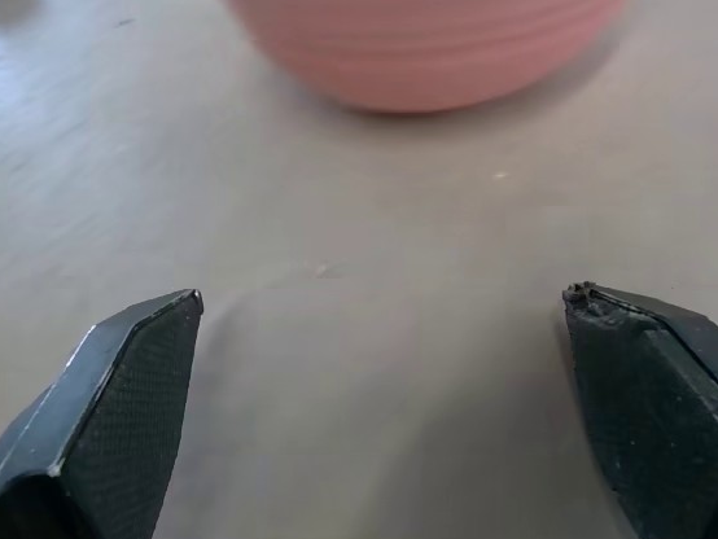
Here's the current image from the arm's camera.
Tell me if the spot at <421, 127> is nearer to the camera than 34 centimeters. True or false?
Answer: True
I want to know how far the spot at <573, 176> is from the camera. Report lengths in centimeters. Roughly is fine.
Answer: Roughly 13 centimeters
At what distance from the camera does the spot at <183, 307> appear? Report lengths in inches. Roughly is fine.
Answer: Roughly 4 inches
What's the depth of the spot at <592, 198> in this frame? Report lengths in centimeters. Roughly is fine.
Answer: Roughly 12 centimeters
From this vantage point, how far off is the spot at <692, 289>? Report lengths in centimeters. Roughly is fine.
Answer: Roughly 11 centimeters
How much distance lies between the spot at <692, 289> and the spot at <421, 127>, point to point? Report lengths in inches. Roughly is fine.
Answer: Roughly 3 inches
